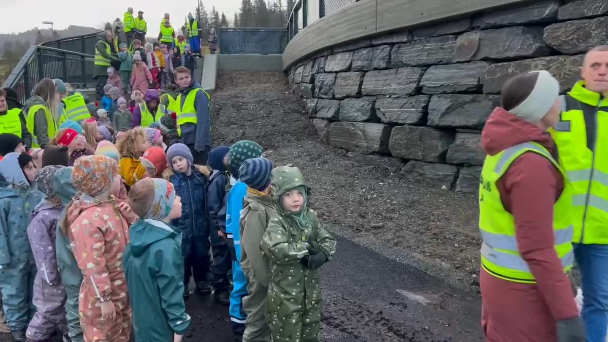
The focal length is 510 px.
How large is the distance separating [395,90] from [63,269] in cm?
534

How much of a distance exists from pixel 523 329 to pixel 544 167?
0.69 metres

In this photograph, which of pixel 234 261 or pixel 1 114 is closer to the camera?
pixel 234 261

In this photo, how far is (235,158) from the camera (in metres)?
3.79

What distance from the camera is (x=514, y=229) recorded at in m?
2.14

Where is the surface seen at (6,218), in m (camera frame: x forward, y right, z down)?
(4.03, -2.35, 0.37)

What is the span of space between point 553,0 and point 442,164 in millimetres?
2352

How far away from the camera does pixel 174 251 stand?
3.02 m

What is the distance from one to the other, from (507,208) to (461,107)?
4449 millimetres

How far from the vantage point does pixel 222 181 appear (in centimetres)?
446

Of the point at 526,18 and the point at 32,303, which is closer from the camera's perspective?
the point at 32,303

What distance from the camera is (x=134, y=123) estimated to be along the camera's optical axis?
9.77 meters

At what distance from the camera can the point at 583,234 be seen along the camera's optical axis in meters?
2.83

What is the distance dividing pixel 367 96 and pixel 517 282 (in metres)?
6.40

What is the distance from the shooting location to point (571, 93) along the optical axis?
2.98m

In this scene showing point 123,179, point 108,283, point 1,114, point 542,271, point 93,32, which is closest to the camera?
point 542,271

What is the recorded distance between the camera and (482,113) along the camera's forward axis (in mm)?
6082

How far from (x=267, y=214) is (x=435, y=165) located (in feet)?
13.5

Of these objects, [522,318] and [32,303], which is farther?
[32,303]

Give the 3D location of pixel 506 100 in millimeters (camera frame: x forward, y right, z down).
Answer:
(2271, 899, -312)

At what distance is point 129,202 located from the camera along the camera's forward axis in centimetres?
306

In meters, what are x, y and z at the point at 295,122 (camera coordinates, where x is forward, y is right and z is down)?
(11.36, -0.18, -1.07)

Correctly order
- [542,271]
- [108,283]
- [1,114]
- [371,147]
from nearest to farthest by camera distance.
[542,271]
[108,283]
[1,114]
[371,147]
